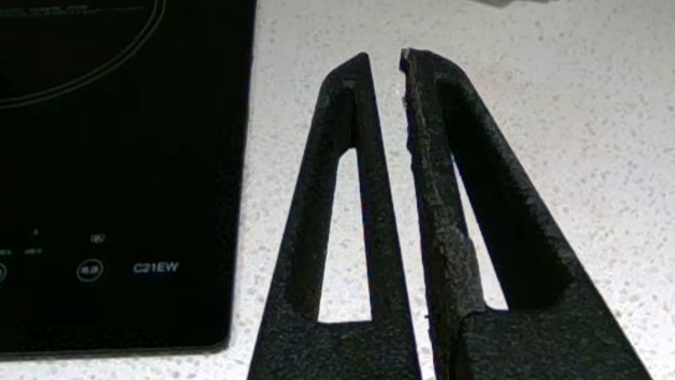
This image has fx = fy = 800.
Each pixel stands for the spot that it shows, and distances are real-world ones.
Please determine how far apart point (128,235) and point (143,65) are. 0.131 m
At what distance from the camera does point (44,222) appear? 0.410 m
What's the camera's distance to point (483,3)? 0.524 m
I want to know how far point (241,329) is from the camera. 0.373 m
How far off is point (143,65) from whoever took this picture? 0.488 m
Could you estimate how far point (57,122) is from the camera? 0.457 m
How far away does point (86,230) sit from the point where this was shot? 0.405 m
